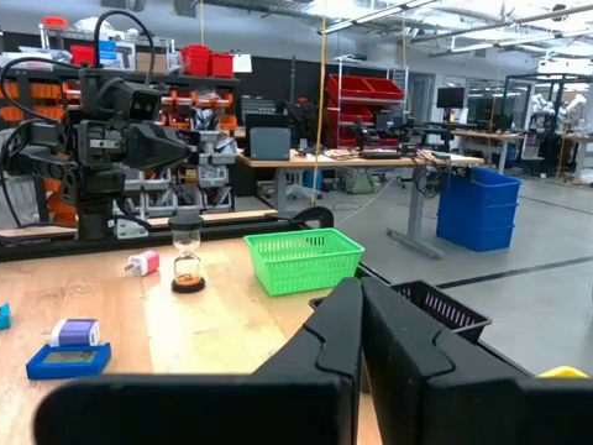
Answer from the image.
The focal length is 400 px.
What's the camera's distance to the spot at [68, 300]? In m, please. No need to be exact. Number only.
0.5
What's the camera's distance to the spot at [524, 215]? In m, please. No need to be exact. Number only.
4.2
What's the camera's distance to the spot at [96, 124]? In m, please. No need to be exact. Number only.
0.5
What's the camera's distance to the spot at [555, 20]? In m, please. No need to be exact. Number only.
4.9
